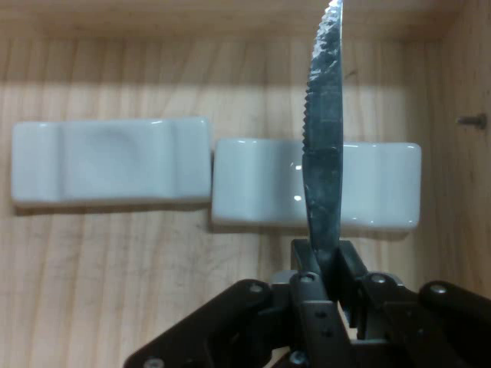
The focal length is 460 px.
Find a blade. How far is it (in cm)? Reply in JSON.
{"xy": [323, 128], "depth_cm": 17.3}
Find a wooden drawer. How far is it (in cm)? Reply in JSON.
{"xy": [96, 280], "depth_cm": 24.2}
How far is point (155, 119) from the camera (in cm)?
24.1
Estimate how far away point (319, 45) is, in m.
0.17
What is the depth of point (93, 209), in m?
0.25
